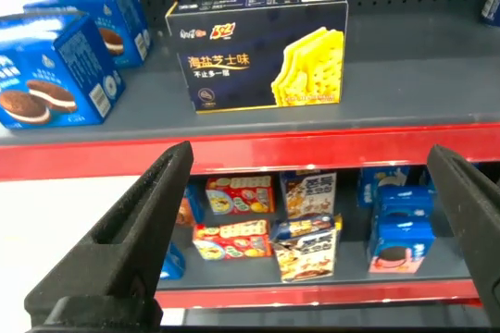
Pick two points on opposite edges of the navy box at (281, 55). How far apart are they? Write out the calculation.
Actual size ≈ 15.4 cm
Edge pixels: (178, 55), (343, 55)
Size in the image = 343 - 178 = 165 px
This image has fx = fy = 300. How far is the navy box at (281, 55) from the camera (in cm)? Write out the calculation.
Depth = focal length · actual size / size in the image = 300 · 15.4 / 165 = 28.0 cm
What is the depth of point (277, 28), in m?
0.267
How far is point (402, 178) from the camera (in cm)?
60.7
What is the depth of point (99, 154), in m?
0.300
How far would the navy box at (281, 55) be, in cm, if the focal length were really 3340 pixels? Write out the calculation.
Depth = focal length · actual size / size in the image = 3340 · 15.4 / 165 = 311.7 cm
